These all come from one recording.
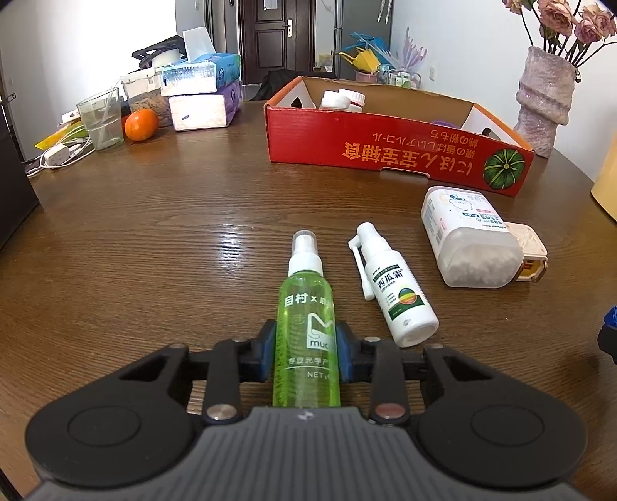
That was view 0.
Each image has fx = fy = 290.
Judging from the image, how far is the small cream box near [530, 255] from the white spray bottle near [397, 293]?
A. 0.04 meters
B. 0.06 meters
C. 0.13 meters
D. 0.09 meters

C. 0.13 meters

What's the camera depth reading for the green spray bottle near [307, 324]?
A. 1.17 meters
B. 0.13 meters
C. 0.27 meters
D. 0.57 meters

B. 0.13 meters

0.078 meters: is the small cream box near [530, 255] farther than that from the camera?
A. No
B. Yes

B. Yes

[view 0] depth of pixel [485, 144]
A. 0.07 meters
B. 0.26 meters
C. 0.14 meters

B. 0.26 meters

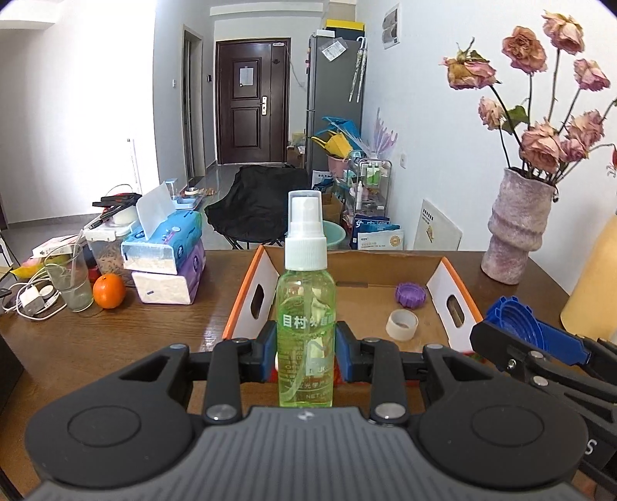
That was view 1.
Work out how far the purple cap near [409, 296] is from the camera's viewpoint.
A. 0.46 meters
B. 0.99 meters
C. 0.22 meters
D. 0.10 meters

A. 0.46 meters

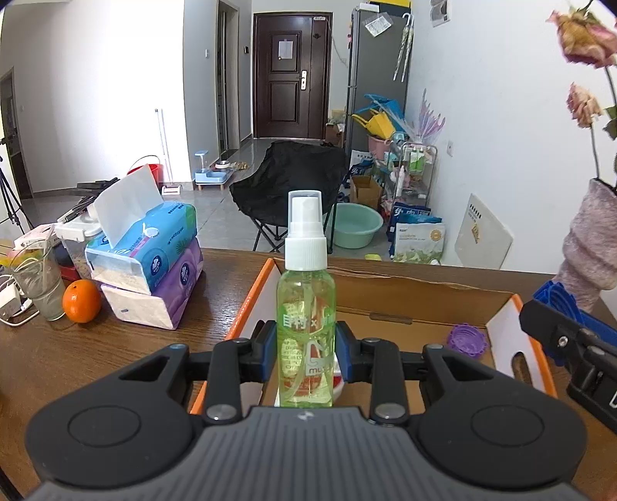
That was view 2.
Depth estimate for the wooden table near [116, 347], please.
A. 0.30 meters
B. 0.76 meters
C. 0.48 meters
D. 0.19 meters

A. 0.30 meters

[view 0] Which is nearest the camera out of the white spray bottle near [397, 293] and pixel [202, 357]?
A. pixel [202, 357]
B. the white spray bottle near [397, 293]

A. pixel [202, 357]

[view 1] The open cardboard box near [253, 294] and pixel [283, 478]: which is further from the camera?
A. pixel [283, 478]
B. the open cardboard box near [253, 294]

B. the open cardboard box near [253, 294]

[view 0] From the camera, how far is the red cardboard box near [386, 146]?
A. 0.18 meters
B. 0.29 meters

B. 0.29 meters

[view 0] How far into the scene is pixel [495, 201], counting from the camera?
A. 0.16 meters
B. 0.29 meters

B. 0.29 meters

